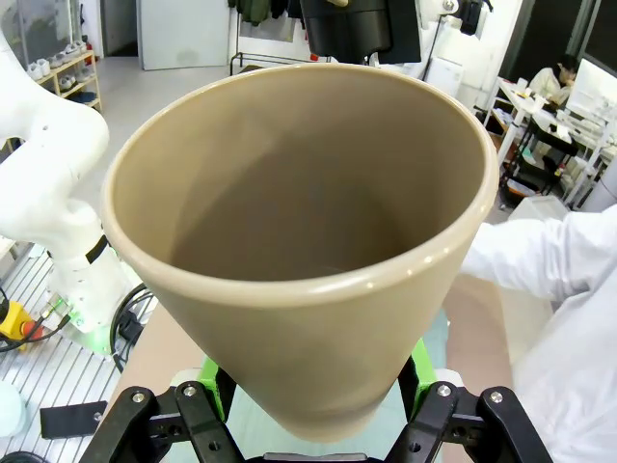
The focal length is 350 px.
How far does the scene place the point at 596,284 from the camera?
1.211 feet

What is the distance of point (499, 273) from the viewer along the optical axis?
49.1cm

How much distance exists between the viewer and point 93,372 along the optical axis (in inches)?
21.02

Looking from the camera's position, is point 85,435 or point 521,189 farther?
point 521,189

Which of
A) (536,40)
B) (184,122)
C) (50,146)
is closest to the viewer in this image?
(184,122)

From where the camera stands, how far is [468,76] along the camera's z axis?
3184 mm

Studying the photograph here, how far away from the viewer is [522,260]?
1.519 feet

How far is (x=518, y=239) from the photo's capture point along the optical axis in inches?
18.49

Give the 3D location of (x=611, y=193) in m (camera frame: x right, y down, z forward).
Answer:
(2.183, -0.343, 1.868)

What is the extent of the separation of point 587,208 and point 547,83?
1169mm

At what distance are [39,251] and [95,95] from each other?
2693mm

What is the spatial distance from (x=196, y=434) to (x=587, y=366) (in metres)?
0.473

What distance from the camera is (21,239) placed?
0.385 m

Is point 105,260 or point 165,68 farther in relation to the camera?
point 165,68

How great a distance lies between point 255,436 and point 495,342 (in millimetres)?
415

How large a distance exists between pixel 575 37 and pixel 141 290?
14.053 feet

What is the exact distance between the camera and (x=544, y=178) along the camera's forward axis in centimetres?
213.3

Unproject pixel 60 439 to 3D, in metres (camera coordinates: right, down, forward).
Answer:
(-0.448, 0.353, 0.430)

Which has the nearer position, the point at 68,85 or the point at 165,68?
the point at 68,85

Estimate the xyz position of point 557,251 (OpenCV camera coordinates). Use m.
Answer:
(0.360, 0.016, 0.426)

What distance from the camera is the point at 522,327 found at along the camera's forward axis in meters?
1.585

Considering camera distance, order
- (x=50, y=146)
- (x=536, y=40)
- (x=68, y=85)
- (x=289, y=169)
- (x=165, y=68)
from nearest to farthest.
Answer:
1. (x=289, y=169)
2. (x=50, y=146)
3. (x=68, y=85)
4. (x=536, y=40)
5. (x=165, y=68)

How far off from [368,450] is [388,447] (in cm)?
2.7
